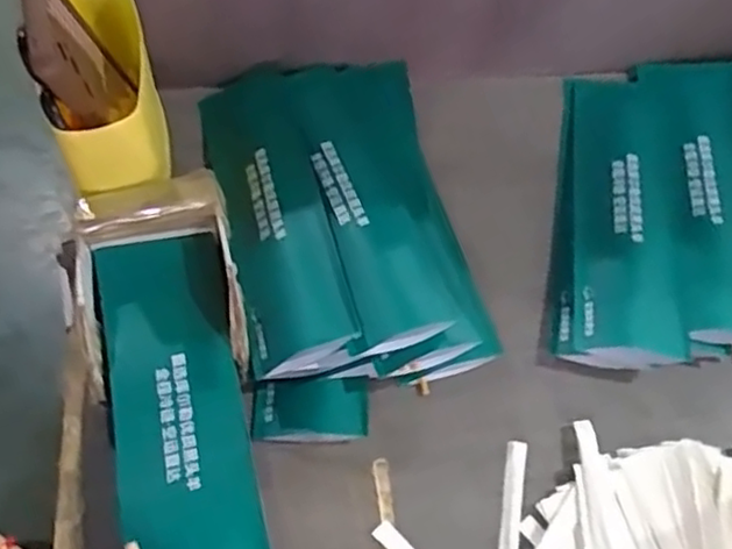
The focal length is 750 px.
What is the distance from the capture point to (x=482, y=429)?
50.7 centimetres

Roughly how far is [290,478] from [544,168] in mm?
322

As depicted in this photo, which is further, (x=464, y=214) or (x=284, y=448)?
(x=464, y=214)

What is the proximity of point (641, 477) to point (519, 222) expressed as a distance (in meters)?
0.22

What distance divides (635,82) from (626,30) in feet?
0.17

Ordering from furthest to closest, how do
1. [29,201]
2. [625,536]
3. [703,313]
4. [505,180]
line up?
[29,201] → [505,180] → [703,313] → [625,536]

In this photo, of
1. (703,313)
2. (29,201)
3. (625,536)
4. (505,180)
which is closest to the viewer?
(625,536)

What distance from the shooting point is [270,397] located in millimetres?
510

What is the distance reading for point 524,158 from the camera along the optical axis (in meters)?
0.62

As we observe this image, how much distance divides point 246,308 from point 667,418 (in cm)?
30.5

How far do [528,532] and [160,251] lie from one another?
316mm

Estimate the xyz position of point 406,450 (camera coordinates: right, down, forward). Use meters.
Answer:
(0.027, 0.118, 0.497)

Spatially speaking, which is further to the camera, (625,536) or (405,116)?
(405,116)

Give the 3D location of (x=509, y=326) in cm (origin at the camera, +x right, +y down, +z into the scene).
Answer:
(10.5, 3.9, 55.8)

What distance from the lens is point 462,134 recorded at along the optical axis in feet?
2.10

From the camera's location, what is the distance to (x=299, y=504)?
47.5 cm

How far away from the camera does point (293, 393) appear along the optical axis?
50.8cm

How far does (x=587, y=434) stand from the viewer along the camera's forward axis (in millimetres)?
503

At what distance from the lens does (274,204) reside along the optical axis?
1.810 feet

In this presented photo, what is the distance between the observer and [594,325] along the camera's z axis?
20.83 inches

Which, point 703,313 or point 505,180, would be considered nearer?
point 703,313

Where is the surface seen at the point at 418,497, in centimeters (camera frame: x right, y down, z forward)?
(3.4, 14.5, 48.5)

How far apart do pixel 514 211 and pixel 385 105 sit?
13.7cm
